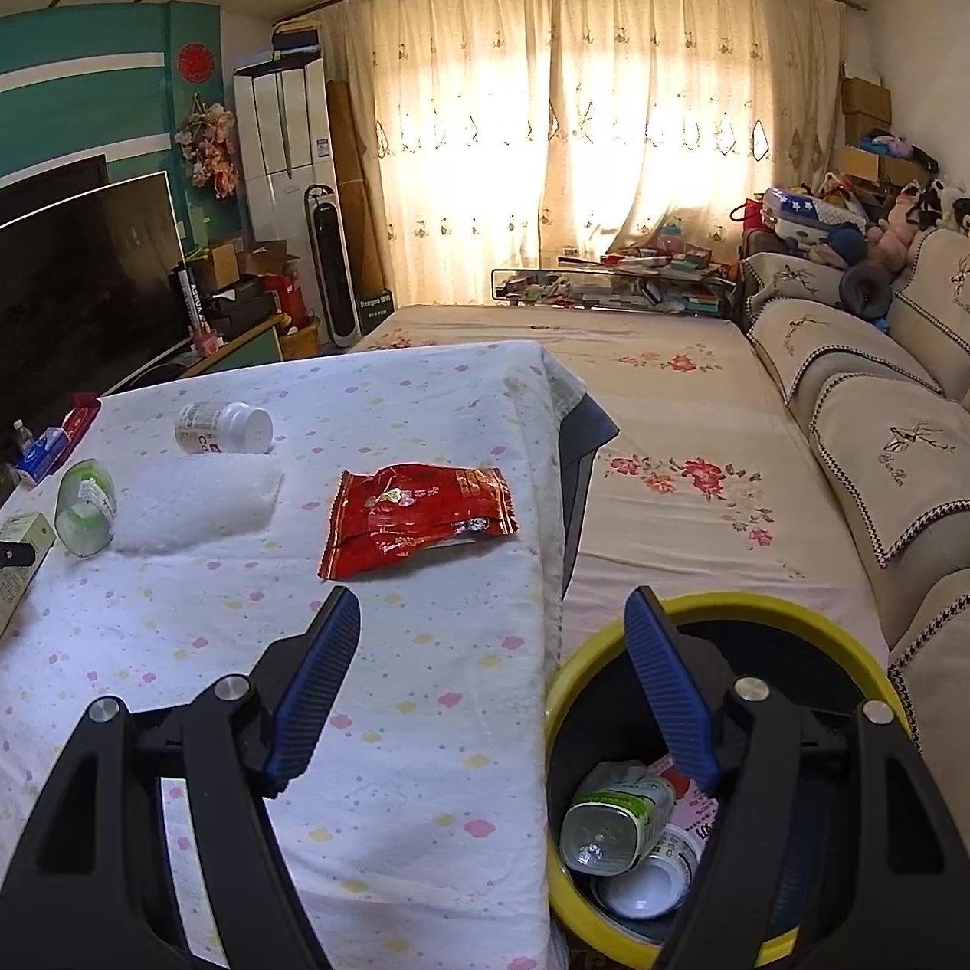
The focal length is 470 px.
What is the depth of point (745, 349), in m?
1.754
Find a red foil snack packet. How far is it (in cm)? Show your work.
Location: (418, 516)
Edges: (328, 530), (506, 482)
Size in the image = sqrt((506 - 328)^2 + (530 - 482)^2) = 184 px
Physical size ≈ 10.7 cm
Distance = focal length * physical size / size in the image = 470 * 10.7 / 184 = 27.3 cm
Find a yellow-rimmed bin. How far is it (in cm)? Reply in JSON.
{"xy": [571, 688], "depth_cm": 23.0}
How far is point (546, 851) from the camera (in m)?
0.132
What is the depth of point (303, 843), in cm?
13.0
